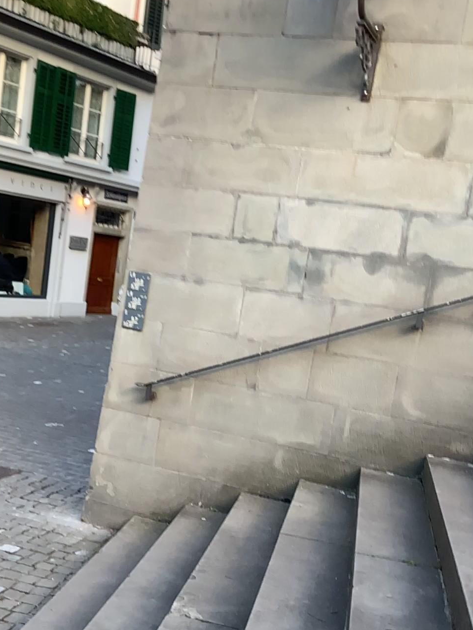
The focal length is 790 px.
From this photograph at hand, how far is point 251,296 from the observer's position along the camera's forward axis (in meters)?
4.61

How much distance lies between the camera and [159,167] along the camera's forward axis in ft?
15.9

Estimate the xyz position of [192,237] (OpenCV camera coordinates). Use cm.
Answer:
(-26, -46, 475)

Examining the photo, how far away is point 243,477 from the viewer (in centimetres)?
462

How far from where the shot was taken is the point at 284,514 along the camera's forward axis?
4.00m

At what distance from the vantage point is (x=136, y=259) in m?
4.89

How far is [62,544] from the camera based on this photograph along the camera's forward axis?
14.6ft

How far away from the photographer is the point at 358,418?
14.4 feet

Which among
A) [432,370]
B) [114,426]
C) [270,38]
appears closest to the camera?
[432,370]

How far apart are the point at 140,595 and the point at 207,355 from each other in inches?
66.1

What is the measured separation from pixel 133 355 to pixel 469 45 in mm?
2599

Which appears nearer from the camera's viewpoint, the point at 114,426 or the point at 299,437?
the point at 299,437

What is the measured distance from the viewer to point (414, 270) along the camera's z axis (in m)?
4.30

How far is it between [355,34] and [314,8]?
0.30m

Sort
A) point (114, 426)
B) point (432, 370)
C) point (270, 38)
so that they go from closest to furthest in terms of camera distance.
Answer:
point (432, 370) → point (270, 38) → point (114, 426)

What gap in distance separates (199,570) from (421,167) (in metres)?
2.40

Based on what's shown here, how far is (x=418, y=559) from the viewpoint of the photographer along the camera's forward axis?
303 cm

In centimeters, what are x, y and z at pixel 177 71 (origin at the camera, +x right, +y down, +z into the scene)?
(-35, -146, 478)

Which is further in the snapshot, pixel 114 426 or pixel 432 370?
pixel 114 426

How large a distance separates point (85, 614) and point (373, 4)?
3481 millimetres

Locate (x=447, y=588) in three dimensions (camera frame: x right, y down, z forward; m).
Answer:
(0.72, 0.93, 2.65)

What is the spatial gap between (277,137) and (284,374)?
1.36 meters
